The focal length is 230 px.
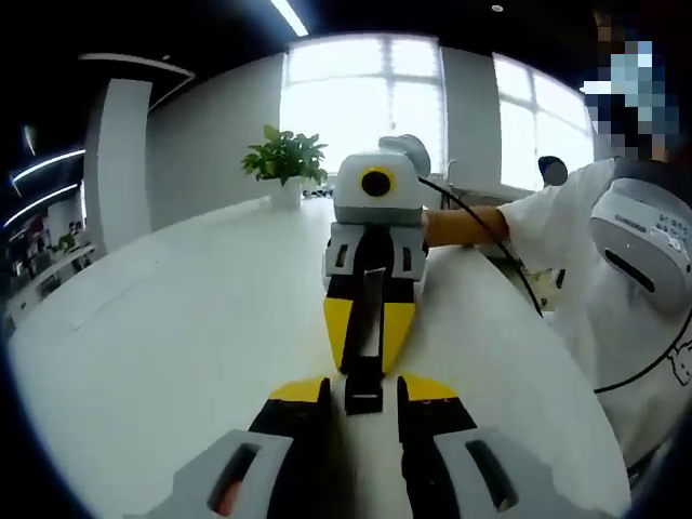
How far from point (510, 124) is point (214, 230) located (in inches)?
113.08

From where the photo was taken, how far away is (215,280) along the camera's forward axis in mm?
267

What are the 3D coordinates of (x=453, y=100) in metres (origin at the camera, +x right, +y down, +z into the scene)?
(1.000, -1.782, 1.704)

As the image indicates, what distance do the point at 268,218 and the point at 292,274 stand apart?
45.8 centimetres

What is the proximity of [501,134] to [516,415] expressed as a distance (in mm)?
2736

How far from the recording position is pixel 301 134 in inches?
33.41

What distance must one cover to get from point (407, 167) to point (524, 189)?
2.757 m

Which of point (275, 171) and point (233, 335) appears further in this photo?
point (275, 171)

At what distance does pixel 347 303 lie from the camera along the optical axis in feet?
0.524

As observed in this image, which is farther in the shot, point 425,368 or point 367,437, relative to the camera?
point 425,368

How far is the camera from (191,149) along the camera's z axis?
6.471ft

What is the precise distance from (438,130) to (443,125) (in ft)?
0.261

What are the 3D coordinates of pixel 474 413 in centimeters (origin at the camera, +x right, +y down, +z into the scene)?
(7.0, 8.3, 10.4)

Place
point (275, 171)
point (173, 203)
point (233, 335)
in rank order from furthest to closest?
point (173, 203) → point (275, 171) → point (233, 335)

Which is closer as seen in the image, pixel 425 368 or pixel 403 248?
pixel 425 368

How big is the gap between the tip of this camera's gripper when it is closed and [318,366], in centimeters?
3.5

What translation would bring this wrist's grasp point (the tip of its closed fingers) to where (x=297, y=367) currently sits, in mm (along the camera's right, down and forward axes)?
(-38, 14, 20)

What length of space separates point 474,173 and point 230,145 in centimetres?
267.5

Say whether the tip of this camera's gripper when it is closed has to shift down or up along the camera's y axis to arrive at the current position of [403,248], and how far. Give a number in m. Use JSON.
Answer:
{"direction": "up", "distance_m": 0.072}

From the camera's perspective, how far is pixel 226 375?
0.426ft

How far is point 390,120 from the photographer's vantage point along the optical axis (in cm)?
194.9

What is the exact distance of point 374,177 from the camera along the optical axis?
172mm

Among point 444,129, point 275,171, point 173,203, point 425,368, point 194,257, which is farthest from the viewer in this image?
point 173,203

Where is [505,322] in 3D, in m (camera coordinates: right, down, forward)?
(0.141, 0.047, 0.181)

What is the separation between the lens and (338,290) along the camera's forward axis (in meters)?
0.169

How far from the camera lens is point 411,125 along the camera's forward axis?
1954mm

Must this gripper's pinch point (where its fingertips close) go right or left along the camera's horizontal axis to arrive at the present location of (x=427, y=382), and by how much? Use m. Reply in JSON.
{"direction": "right", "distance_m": 0.036}
